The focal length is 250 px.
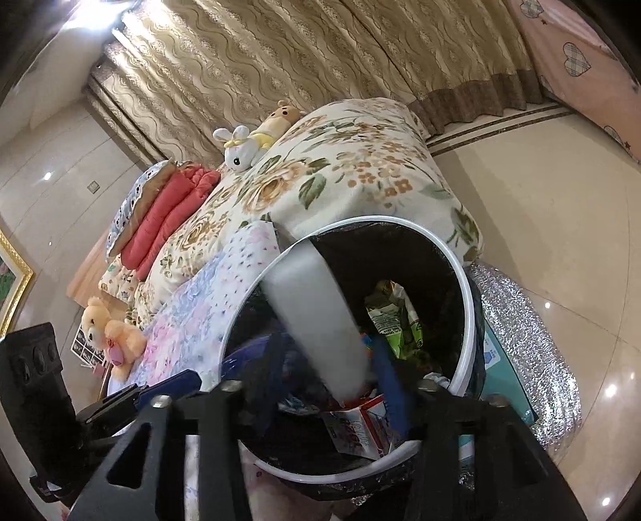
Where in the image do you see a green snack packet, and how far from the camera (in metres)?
(391, 317), 0.221 metres

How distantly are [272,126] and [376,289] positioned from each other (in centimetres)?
78.4

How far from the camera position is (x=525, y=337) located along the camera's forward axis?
291 mm

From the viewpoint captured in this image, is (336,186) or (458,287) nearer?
(458,287)

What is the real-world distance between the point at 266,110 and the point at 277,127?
0.629m

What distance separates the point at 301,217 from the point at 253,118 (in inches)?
50.16

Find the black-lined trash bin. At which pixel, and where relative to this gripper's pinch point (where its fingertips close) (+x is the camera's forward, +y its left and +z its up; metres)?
[467, 305], offset (-0.021, -0.069, 0.022)

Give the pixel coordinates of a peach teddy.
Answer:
(108, 335)

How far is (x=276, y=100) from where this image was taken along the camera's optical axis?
45.31 inches

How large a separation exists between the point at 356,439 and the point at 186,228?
33.19 inches

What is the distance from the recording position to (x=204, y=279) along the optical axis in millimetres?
444

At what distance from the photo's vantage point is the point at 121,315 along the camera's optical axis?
100.3cm

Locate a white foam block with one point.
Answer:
[317, 313]

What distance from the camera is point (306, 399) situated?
19.6 centimetres

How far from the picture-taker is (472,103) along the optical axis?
989mm

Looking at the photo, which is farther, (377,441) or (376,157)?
(376,157)

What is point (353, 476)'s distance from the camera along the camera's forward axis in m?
0.085

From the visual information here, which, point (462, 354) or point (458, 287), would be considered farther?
point (458, 287)

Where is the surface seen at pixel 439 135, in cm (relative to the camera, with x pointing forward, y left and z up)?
(115.2, -66.1, 81.2)

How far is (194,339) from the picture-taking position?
326 mm

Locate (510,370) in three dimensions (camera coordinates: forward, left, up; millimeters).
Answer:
(241, -245, -125)
